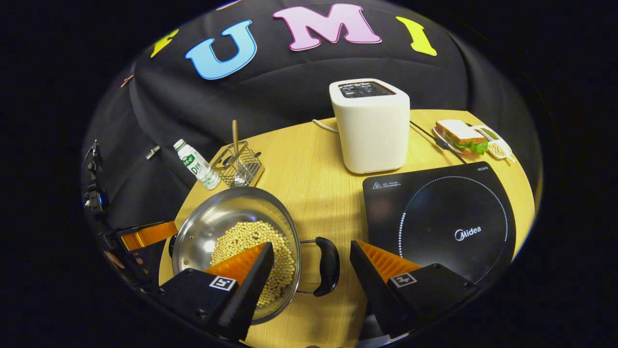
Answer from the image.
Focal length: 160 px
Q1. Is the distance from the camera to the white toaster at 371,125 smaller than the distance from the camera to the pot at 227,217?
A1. yes

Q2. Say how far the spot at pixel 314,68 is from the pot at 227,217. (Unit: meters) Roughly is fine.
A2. 0.62 meters

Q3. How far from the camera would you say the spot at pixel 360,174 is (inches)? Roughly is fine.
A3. 12 inches

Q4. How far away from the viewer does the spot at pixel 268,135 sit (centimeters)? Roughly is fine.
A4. 58 centimeters

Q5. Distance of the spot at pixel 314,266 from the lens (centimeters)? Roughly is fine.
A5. 20 centimeters

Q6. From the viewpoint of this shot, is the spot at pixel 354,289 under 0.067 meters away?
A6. no

